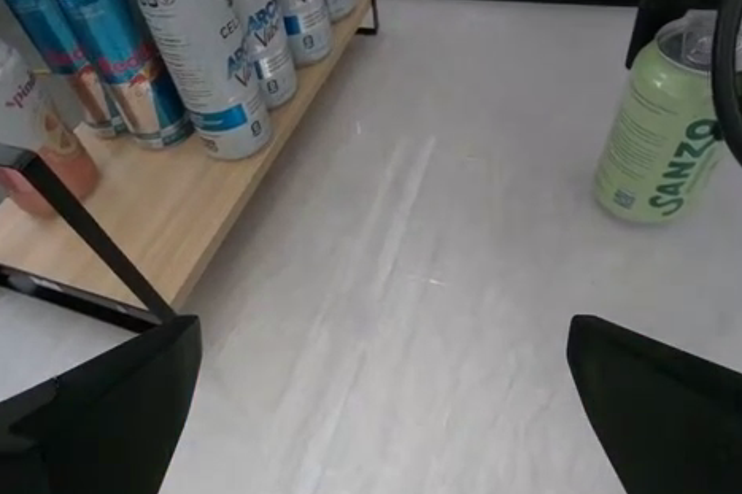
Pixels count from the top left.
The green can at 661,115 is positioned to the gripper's right.
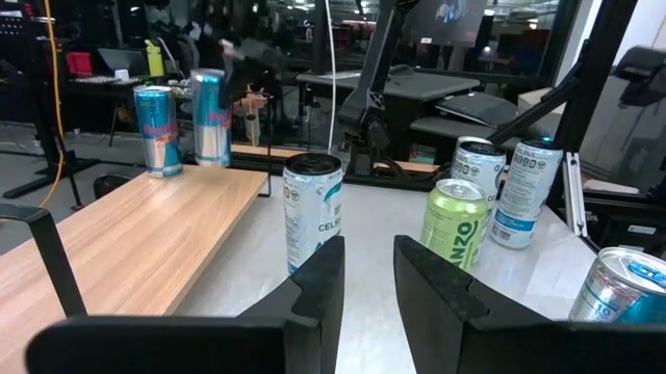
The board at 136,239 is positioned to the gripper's left.
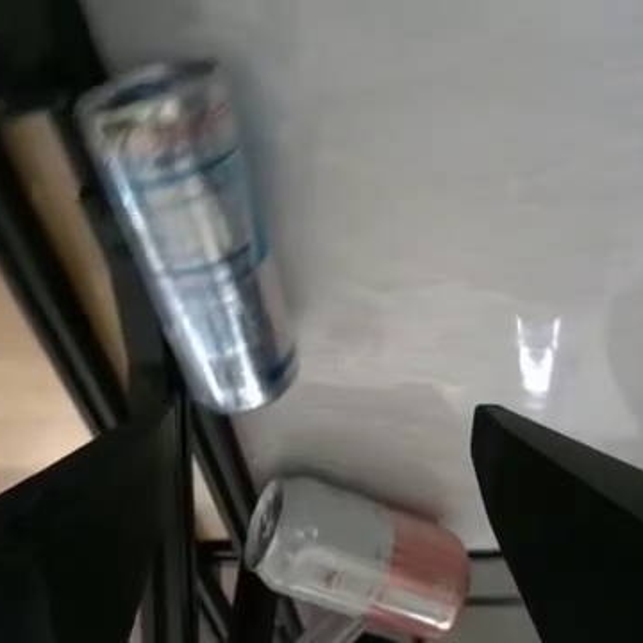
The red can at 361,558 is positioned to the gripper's right.
